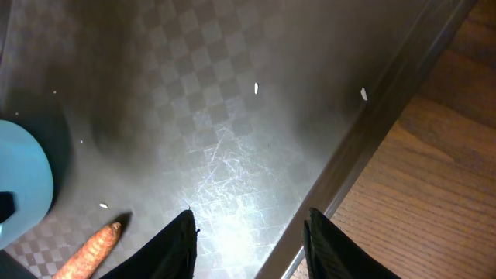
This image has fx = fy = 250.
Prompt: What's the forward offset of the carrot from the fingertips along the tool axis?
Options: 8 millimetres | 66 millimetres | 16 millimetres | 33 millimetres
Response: 66 millimetres

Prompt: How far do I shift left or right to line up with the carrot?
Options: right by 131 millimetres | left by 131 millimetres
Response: left by 131 millimetres

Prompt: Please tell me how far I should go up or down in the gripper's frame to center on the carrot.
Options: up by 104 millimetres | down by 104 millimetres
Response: down by 104 millimetres

